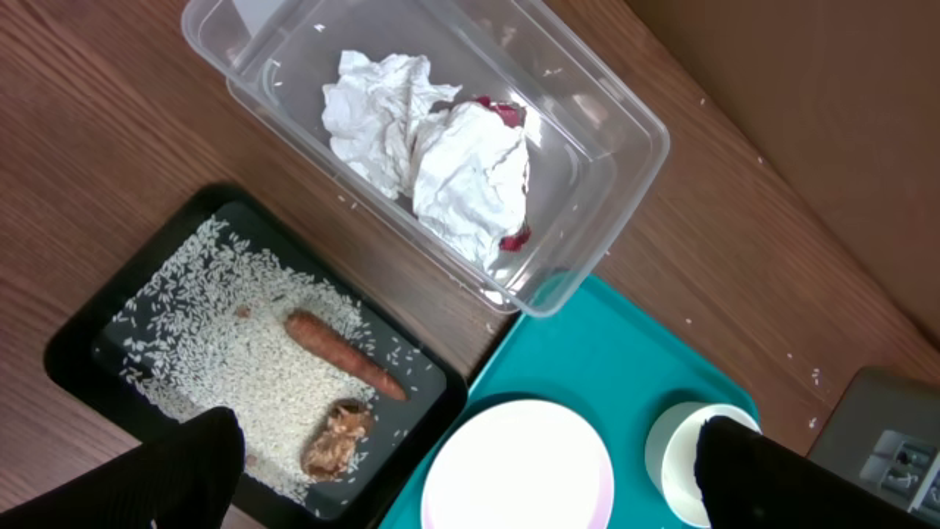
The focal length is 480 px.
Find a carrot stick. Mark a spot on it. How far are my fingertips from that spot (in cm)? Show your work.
Where the fingertips would meet: at (467, 435), depth ≈ 9.5 cm
Carrot stick: at (312, 332), depth ≈ 38.4 cm
Ahead = object depth − fingertip depth = 38.4 − 9.5 = 28.9 cm
Right of the fingertips ≈ -12.8 cm
Down from the fingertips ≈ 2.0 cm
Straight-line distance = √(ahead² + right² + down²) = √(28.9² + (-12.8)² + 2.0²) = 31.7 cm
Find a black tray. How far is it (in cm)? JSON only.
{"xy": [82, 351], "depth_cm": 36.2}
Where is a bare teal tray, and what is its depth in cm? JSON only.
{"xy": [592, 359], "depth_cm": 47.3}
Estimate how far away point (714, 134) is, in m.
0.51
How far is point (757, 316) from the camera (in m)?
0.53
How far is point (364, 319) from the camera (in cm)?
41.6
